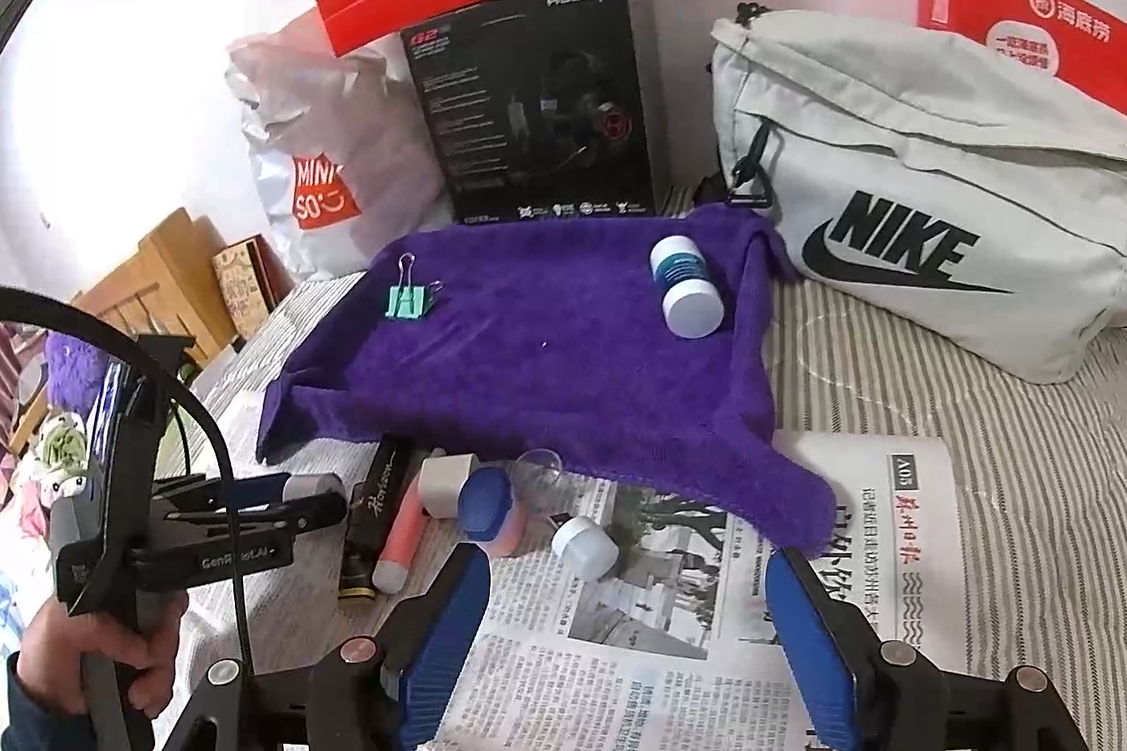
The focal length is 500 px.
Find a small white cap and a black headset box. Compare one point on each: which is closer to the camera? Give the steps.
Small white cap: at (586, 546), depth ~ 21.0 cm
Black headset box: at (538, 104), depth ~ 35.5 cm
Compare the depths: 21.0 < 35.5
Closer: small white cap
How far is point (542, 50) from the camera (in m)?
0.314
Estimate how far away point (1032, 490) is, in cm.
20.5
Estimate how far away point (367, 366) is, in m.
0.344
